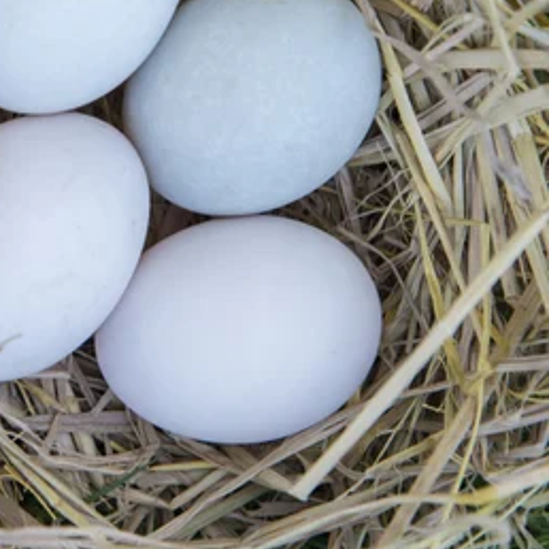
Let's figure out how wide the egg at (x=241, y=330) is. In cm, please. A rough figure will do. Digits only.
5
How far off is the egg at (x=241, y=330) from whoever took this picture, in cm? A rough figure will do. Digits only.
41
